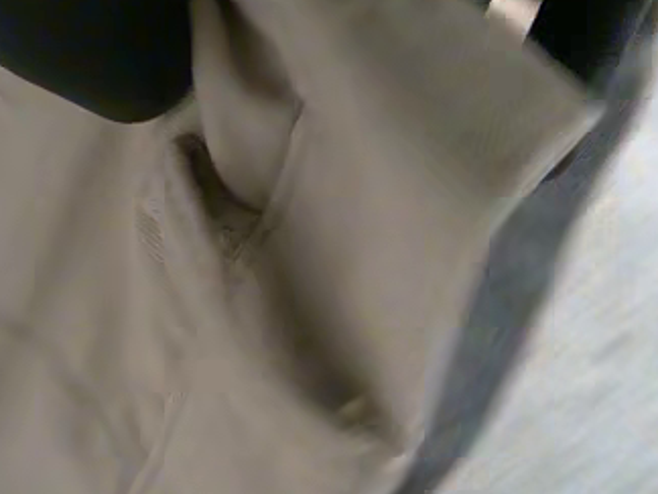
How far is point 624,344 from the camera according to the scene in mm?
548

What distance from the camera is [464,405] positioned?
0.527m

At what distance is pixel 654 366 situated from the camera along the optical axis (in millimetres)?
546

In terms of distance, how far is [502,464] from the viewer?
0.518 metres

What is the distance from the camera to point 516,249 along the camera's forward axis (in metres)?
0.563

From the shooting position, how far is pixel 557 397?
53.4cm

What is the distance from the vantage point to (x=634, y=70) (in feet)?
2.026

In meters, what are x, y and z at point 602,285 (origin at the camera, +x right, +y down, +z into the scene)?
(0.185, 0.025, 0.561)

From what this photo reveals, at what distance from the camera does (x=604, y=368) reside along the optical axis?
542mm

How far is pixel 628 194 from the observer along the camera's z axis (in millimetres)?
583

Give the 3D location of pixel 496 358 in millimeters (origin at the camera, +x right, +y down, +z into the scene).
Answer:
(108, 71, 538)
